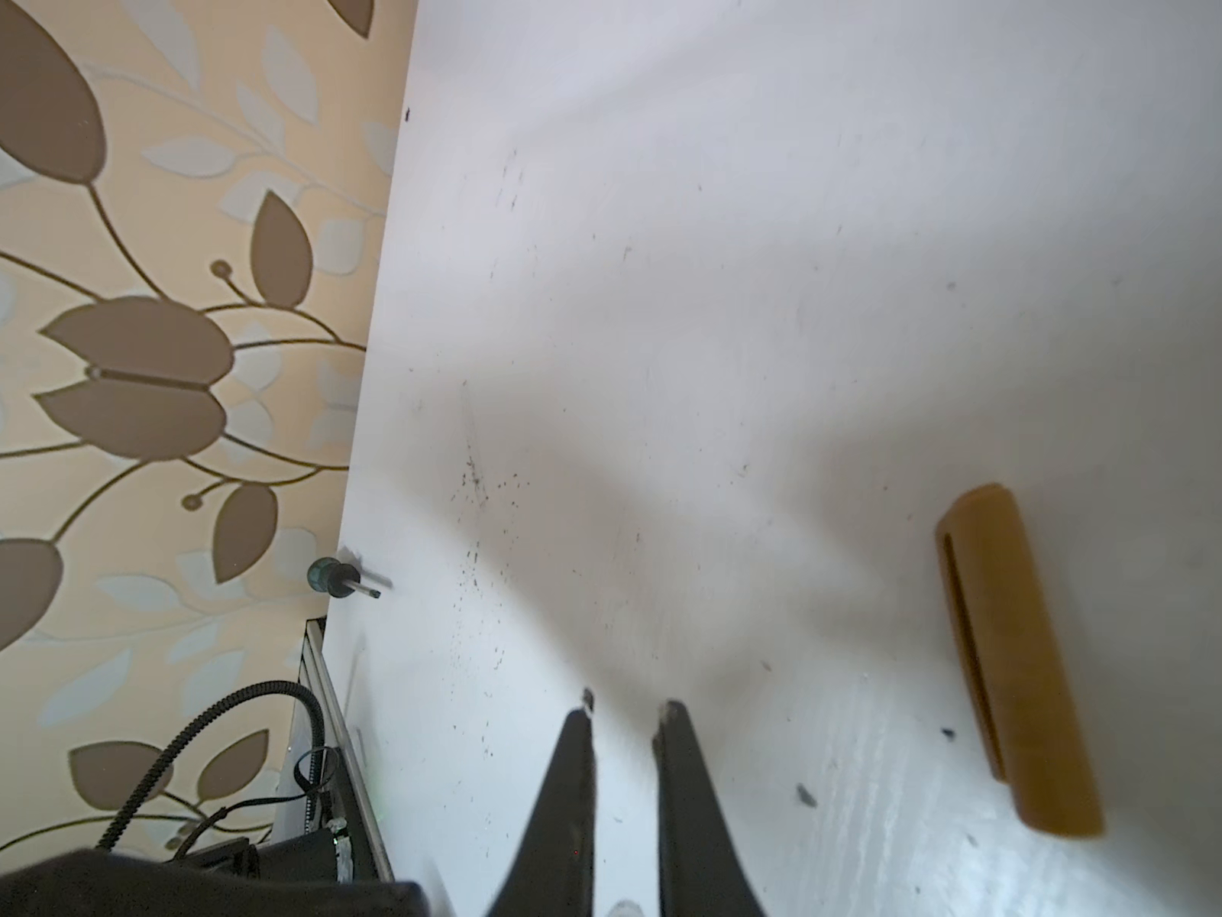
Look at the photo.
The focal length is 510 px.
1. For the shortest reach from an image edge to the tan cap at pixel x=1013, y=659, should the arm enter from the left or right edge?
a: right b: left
a
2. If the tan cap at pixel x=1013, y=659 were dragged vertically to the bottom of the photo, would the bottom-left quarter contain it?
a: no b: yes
a
